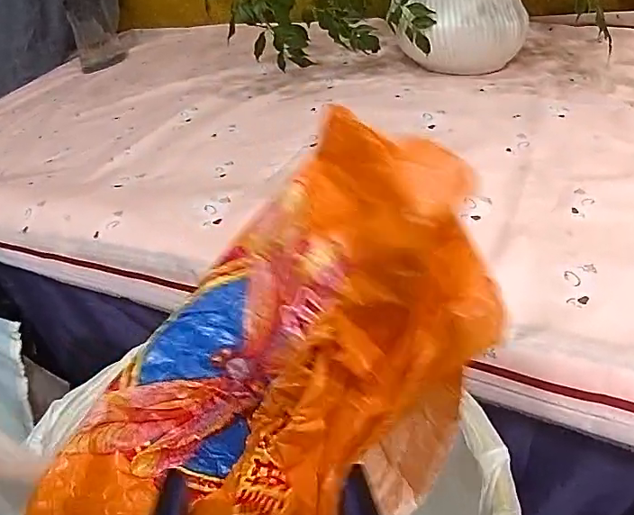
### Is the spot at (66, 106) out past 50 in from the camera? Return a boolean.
false

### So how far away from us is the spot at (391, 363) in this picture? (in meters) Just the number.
0.112

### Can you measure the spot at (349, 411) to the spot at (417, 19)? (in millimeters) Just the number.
540

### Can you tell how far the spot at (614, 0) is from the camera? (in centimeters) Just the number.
66.8

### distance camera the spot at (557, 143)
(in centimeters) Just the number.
43.0

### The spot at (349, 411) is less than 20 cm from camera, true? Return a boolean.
true

